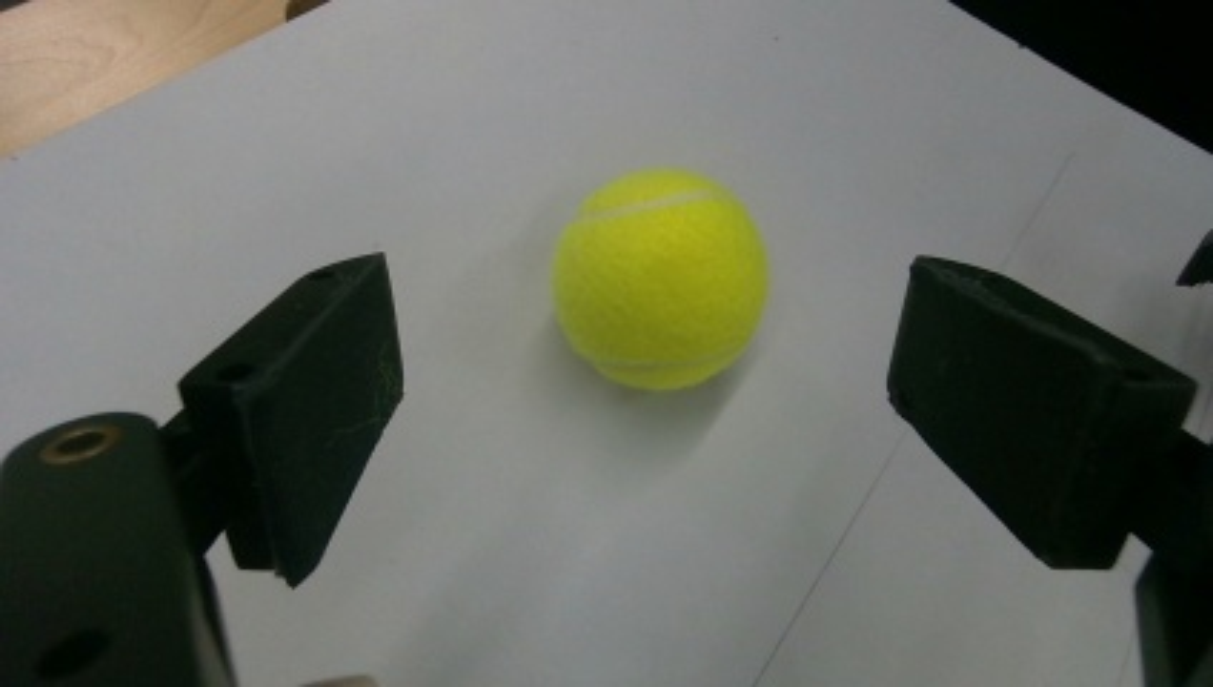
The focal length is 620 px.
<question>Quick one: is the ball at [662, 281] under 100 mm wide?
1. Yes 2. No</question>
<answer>1</answer>
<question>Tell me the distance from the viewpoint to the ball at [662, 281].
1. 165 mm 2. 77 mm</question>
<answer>1</answer>
